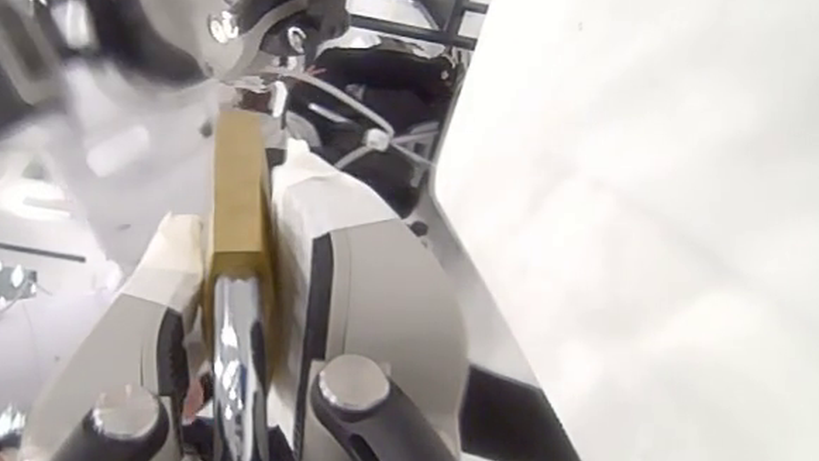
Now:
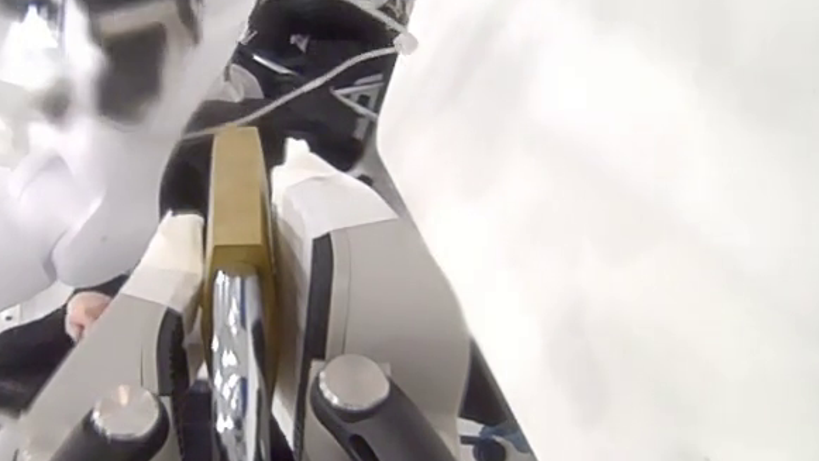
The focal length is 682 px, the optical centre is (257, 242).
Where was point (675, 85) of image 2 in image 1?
[721, 132]
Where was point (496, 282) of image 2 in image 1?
[553, 320]
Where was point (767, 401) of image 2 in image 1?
[813, 425]
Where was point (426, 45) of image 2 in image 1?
[480, 96]
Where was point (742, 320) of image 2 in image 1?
[788, 350]
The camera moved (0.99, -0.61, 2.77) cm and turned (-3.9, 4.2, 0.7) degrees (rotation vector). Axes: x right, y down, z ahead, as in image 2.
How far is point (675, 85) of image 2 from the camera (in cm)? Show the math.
Match in image 1: (721, 132)
Lens distortion: too large to triangulate
Depth by eye ≈ 25.6 cm
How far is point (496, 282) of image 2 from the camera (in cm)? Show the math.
Match in image 1: (553, 320)
Lens distortion: small
With the camera's turn undone = (553, 320) rotated by (3.9, -4.2, -0.7) degrees = (495, 269)
Shift in y = 269 − 282 = -13 px
Pixels from centre = 269 − 242 = 27 px
Depth = (focal length × move down − pixels from centre × move ahead) / shift = (682 × (-0.61) − 27 × 2.77) / (-13) = (-416.02 − 74.79) / (-13) = -490.81 / (-13) = 37.8 cm
